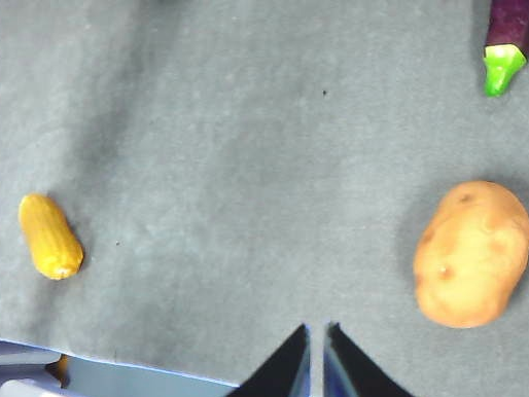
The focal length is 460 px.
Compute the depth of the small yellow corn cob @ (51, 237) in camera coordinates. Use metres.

Approximately 0.511 metres.

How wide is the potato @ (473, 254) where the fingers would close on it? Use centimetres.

Maybe 6.2 centimetres.

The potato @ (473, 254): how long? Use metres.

0.091 metres end to end.

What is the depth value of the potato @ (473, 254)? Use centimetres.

Around 26.5 centimetres.

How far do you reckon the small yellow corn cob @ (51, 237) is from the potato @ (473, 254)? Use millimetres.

~455 millimetres

